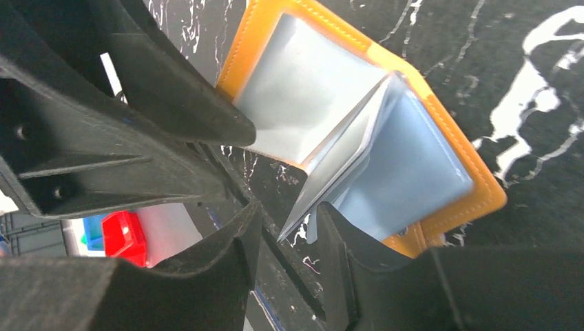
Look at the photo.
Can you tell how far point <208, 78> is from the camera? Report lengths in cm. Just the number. 32.6
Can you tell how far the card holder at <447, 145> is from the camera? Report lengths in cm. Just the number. 13.3
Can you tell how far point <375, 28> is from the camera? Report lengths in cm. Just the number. 16.1
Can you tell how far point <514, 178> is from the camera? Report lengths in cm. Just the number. 12.4
